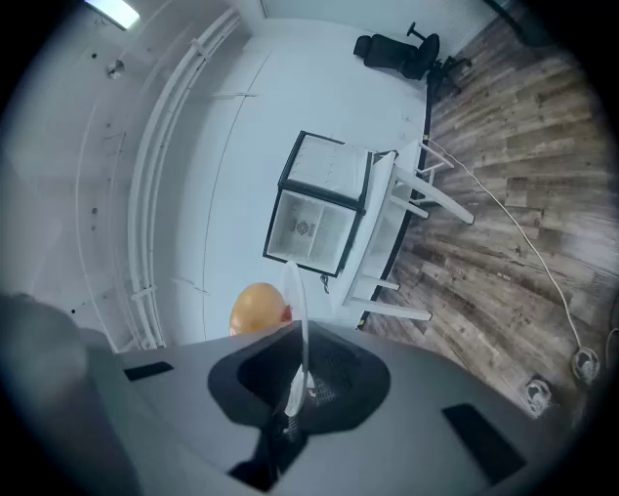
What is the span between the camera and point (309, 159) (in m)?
0.748

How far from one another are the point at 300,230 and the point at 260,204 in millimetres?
697

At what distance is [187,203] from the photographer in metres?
1.435

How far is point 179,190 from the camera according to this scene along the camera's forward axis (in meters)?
1.397

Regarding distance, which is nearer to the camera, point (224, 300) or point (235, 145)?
point (235, 145)

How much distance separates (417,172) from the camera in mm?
1280

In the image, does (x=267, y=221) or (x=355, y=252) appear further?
(x=267, y=221)

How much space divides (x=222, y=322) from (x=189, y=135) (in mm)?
2508

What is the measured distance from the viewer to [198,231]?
150.5cm

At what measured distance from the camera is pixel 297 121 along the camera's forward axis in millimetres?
1258

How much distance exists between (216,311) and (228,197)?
59.27 inches

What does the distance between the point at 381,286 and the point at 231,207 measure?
1.870 metres

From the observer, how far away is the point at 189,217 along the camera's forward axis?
4.822ft

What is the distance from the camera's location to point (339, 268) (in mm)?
846

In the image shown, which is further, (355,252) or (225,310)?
(225,310)

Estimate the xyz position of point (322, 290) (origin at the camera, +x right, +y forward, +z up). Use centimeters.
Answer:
(14.4, 157.0, -46.2)

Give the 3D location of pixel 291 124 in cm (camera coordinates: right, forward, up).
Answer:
(-18.1, 126.6, 128.0)
